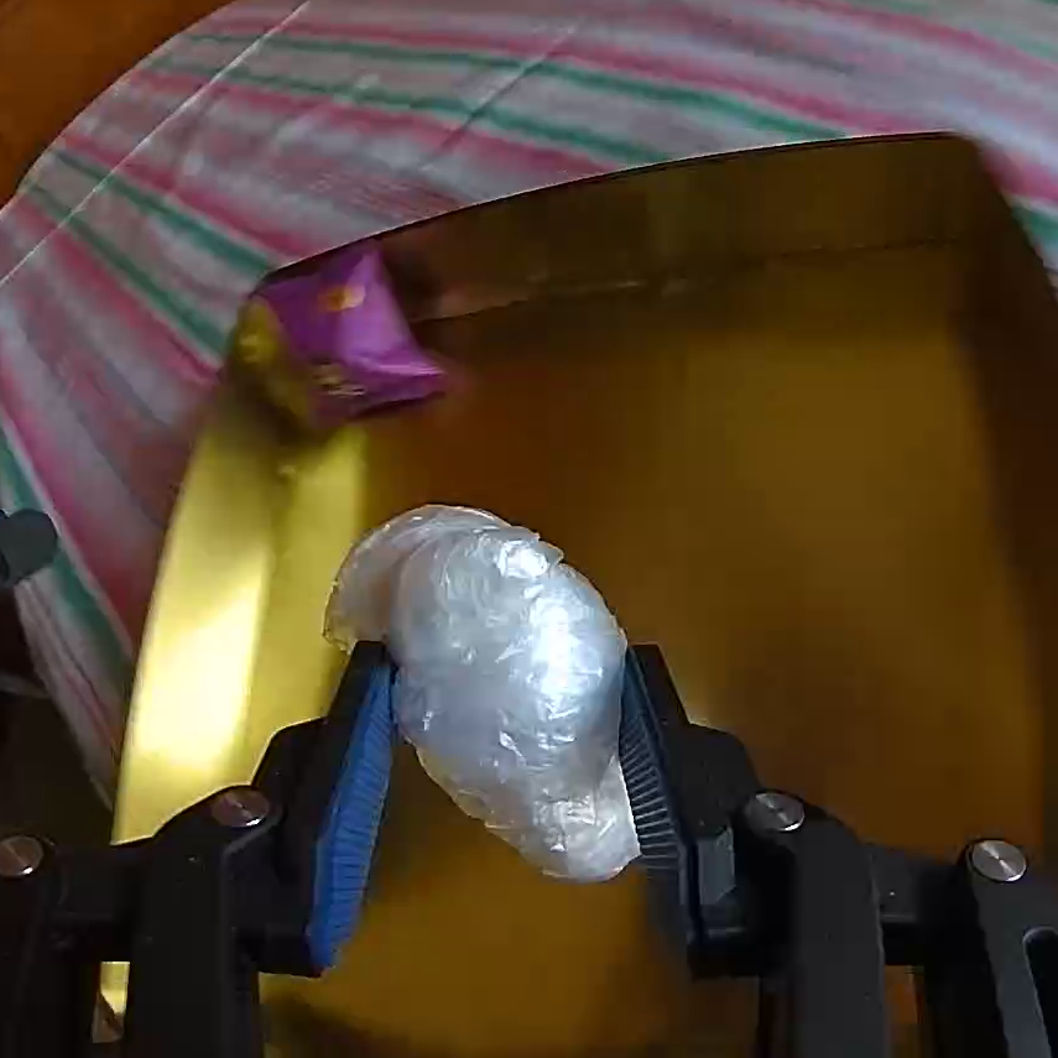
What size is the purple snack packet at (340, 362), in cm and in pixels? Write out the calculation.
True span ≈ 5.7 cm
Endpoints: (303, 274), (362, 413)
Span in pixels = sqrt((362 - 303)^2 + (413 - 274)^2) = 151 px
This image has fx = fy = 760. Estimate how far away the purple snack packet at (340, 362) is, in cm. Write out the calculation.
Distance from the camera = focal length * true span / span in pixels = 760 * 5.7 / 151 = 28.7 cm
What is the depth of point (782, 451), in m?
0.23
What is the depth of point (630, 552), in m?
0.23
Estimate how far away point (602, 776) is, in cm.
11.6
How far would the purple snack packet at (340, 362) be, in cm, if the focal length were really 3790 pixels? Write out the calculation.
Distance from the camera = focal length * true span / span in pixels = 3790 * 5.7 / 151 = 143.1 cm
